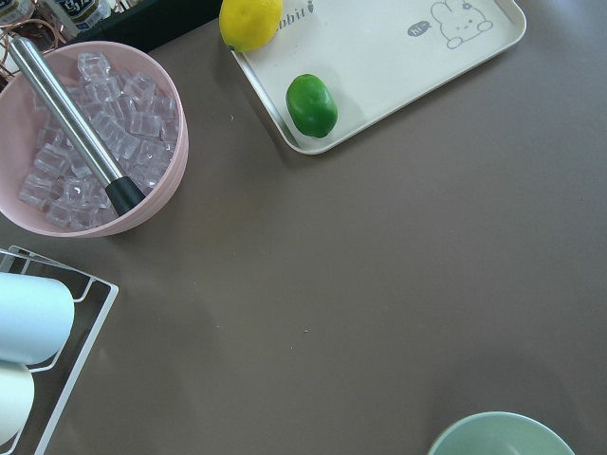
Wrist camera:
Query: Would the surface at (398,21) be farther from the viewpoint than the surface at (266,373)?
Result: yes
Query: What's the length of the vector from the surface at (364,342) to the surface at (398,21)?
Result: 37 centimetres
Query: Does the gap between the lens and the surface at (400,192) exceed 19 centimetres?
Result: yes
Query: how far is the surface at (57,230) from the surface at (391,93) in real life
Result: 38 centimetres
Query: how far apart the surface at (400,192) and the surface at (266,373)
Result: 23 centimetres
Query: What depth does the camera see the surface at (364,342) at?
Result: 43 centimetres
